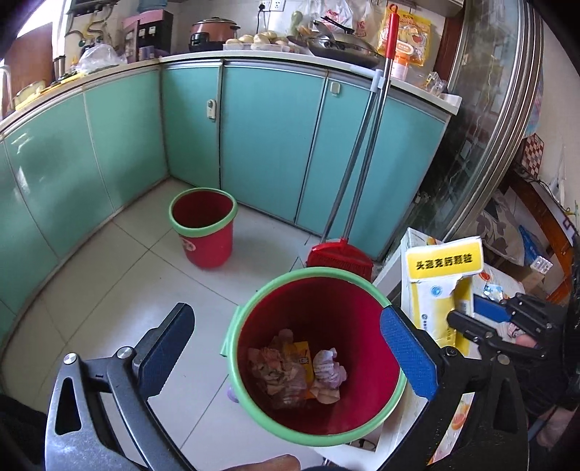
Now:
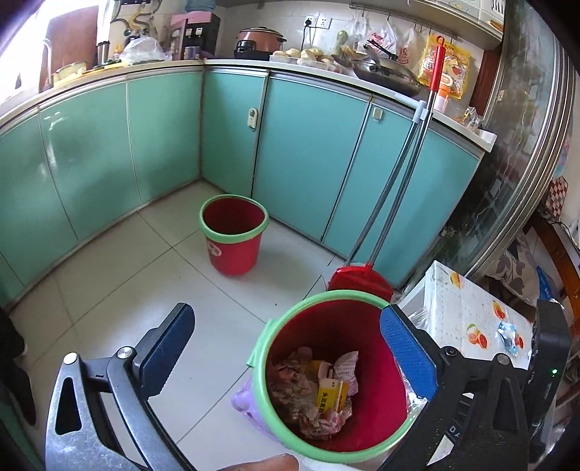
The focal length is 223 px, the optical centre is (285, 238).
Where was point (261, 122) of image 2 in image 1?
[221, 111]
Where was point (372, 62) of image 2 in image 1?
[326, 38]
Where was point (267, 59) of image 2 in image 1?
[221, 48]
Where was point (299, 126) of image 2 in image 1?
[258, 110]
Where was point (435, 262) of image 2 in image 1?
[409, 229]
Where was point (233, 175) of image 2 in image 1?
[200, 168]
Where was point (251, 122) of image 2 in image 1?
[210, 113]
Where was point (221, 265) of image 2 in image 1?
[197, 259]
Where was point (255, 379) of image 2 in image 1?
[229, 368]
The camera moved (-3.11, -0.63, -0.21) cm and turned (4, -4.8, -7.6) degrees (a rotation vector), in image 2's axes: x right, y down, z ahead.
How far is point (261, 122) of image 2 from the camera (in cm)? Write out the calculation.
Match in image 1: (221, 111)
Lens distortion: too large to triangulate
Depth by eye ≈ 85.6 cm
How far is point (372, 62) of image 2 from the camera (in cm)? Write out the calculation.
Match in image 1: (326, 38)
Lens distortion: too large to triangulate
Depth by eye ≈ 56.9 cm
